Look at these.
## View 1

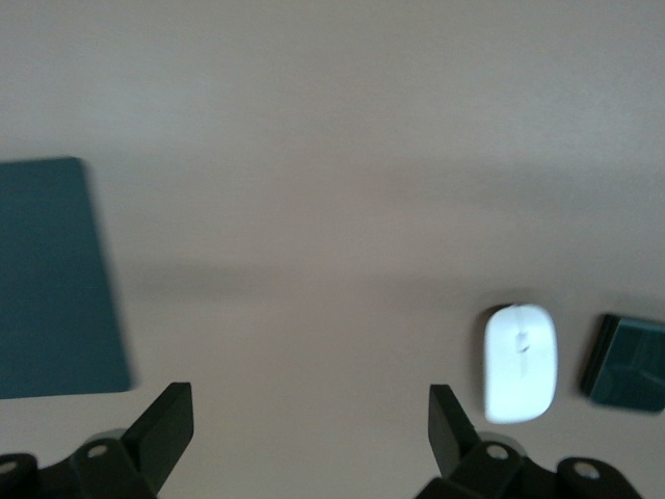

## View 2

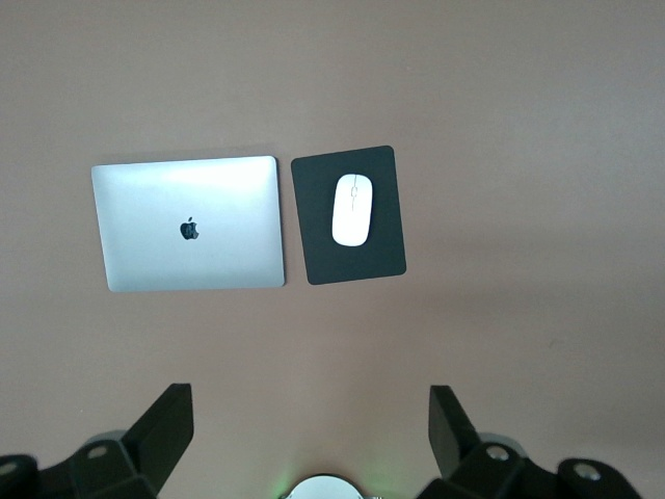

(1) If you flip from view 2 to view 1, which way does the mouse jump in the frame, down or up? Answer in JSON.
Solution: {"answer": "down"}
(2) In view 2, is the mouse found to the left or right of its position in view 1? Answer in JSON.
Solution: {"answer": "left"}
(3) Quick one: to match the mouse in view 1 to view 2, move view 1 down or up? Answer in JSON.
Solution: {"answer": "up"}
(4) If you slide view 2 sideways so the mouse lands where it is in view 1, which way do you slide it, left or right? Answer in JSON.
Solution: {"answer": "right"}
